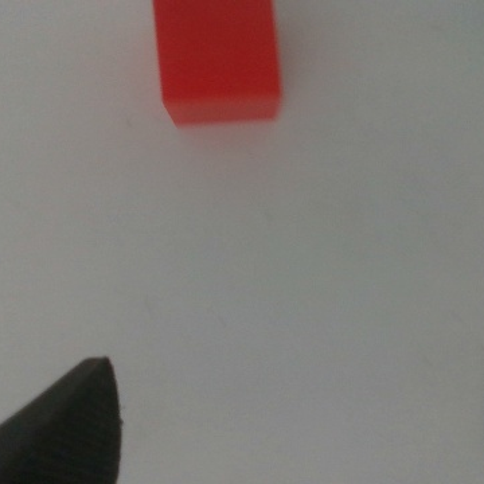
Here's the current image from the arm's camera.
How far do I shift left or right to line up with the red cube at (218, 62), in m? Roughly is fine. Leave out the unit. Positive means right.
-0.03
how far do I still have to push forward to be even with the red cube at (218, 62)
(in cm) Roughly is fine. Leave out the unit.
17
